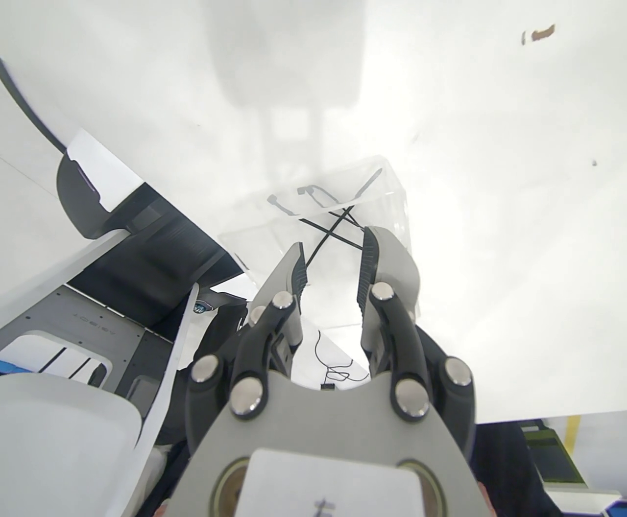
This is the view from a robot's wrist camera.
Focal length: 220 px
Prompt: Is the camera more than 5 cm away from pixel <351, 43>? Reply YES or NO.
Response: YES

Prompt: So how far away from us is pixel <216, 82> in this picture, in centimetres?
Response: That's 10.6 cm.

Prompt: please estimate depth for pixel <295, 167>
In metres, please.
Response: It's about 0.129 m away.

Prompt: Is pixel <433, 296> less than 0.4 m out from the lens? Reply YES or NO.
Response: YES

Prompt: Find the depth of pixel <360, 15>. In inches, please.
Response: Pixel <360, 15> sits about 3.5 in away.

